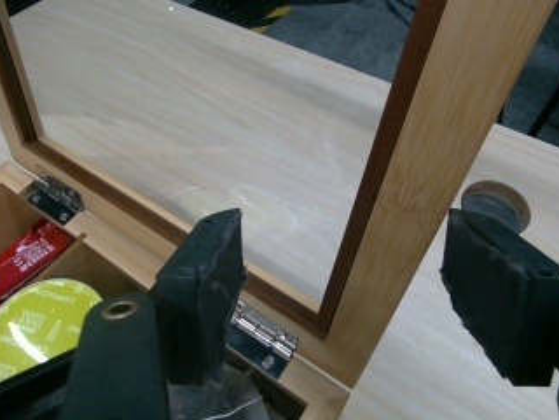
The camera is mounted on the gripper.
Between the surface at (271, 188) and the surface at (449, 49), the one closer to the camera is the surface at (449, 49).
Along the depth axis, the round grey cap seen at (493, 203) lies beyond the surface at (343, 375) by 13 centimeters.
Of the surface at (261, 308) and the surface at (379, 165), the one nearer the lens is the surface at (379, 165).
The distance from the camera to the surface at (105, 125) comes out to 35 centimeters.
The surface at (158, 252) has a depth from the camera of 18 centimeters.
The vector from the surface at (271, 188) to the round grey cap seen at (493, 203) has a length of 17 centimeters.
